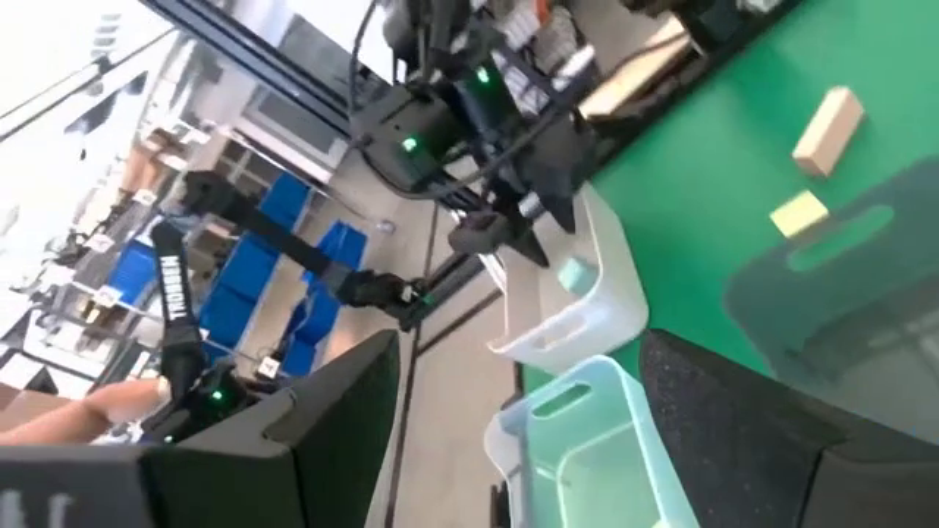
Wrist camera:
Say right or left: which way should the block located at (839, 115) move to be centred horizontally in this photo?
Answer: Left.
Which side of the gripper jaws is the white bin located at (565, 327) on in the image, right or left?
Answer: Right.
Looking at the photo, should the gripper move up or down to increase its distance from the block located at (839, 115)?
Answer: Down.
